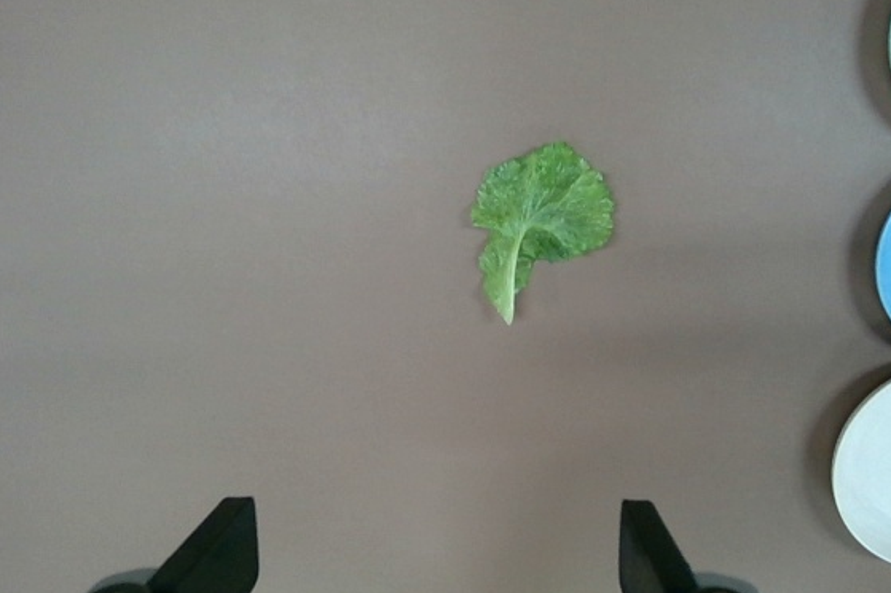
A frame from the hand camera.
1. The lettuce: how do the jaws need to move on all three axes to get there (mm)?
72 mm to the right, 114 mm up, 422 mm forward
